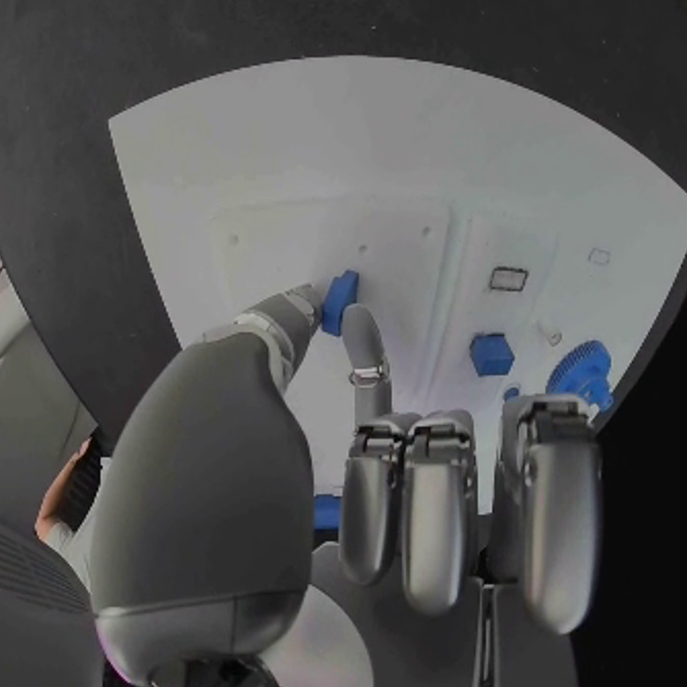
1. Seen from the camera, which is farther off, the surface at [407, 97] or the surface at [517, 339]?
The surface at [517, 339]
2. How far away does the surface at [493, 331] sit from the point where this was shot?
0.159 m
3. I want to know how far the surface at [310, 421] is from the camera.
0.206 m
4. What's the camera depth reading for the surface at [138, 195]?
0.118 m
